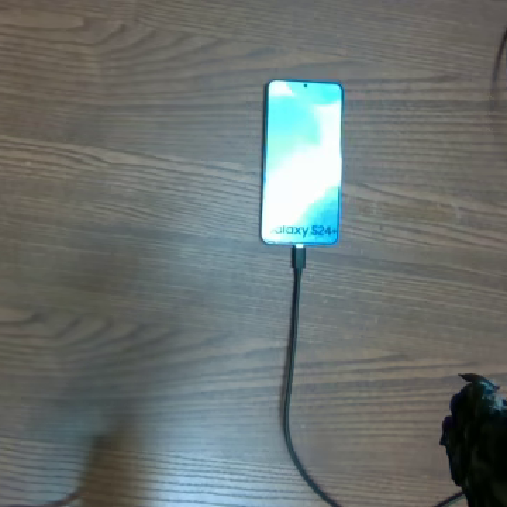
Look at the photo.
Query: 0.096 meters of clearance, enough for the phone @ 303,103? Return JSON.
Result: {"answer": true}
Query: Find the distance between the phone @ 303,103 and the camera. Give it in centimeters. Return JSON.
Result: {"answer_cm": 43.9}
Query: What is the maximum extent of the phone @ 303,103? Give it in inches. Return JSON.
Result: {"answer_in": 6.1}
